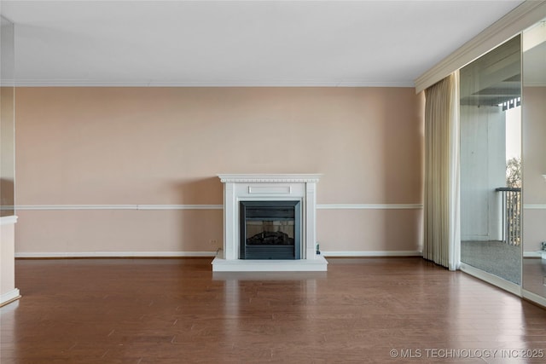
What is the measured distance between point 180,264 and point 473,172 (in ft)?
13.4

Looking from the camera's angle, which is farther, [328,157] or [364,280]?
[328,157]

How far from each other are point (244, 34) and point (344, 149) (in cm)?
254

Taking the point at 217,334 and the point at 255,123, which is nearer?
the point at 217,334

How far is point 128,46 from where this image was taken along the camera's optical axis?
4.13 metres

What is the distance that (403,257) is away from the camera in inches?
221

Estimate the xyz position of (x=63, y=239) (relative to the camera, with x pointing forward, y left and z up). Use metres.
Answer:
(5.55, 3.19, -0.88)

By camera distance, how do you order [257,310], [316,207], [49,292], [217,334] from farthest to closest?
[316,207]
[49,292]
[257,310]
[217,334]

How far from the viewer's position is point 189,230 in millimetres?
5586

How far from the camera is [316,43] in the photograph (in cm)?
405

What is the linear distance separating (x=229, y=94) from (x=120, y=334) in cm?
381

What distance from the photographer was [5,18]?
11.1 ft

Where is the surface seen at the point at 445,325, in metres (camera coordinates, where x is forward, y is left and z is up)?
(2.96, -1.41, -1.17)

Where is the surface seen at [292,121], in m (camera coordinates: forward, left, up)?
(5.63, -0.30, 0.94)

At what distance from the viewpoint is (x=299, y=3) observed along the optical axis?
10.3ft

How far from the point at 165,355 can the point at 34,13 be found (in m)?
3.18

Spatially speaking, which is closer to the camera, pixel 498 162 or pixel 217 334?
pixel 217 334

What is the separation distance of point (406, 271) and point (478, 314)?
1567 millimetres

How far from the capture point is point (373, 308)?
3.38m

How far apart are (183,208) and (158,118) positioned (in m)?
1.43

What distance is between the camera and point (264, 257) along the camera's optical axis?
4980mm

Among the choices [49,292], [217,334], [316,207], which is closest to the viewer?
[217,334]

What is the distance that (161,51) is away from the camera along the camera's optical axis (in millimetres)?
4293
